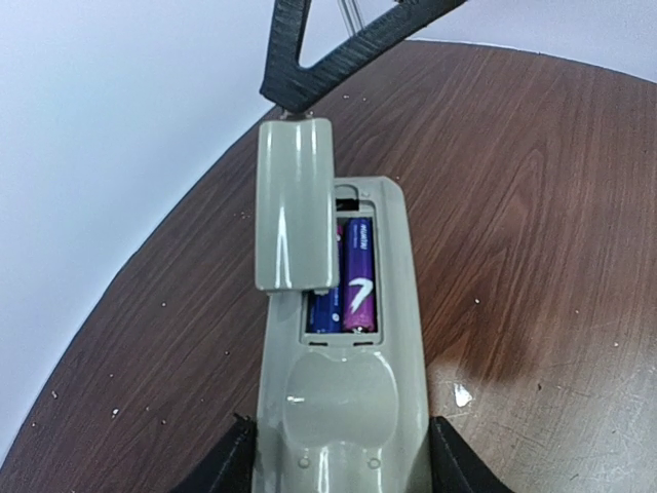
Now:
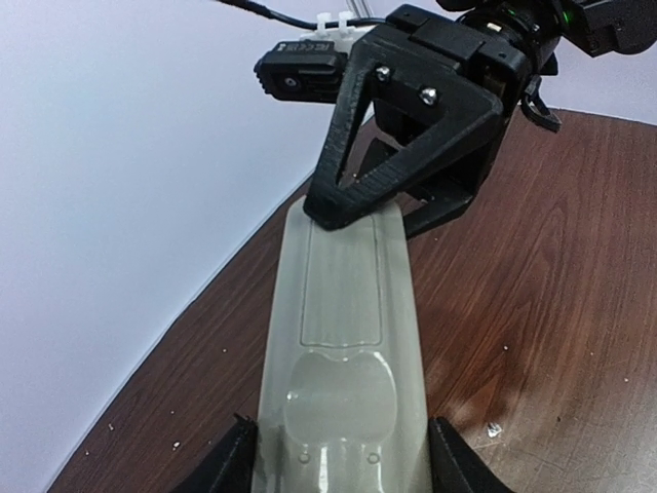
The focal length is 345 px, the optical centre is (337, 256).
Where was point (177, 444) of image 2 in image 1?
[116, 411]
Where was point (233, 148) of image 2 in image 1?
[180, 85]
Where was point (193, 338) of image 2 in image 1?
[133, 292]
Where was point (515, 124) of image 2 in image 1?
[491, 65]
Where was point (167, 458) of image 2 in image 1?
[107, 427]
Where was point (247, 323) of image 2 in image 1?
[188, 273]
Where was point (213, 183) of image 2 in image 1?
[156, 123]
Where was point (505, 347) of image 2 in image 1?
[476, 300]
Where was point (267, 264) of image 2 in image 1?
[212, 208]
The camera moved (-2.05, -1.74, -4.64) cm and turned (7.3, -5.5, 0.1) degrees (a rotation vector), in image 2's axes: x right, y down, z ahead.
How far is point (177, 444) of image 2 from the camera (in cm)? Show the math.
In image 1: (116, 411)
Lens distortion: too large to triangulate
Depth by eye ≈ 34.5 cm
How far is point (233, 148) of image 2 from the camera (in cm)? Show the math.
In image 1: (180, 85)
Lens distortion: too large to triangulate
Depth by eye ≈ 53.3 cm
